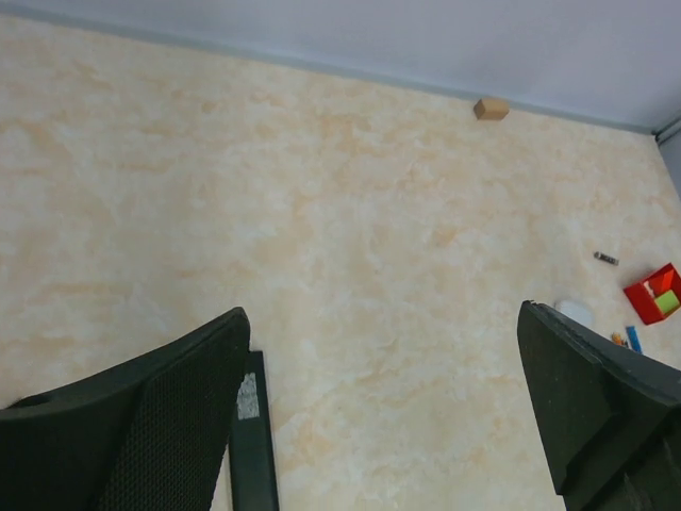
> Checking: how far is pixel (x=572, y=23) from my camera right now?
approx. 64.2 cm
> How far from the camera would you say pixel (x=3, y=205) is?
approx. 47.2 cm
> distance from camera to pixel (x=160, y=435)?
approx. 9.1 cm
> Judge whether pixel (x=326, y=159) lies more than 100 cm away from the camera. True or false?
false
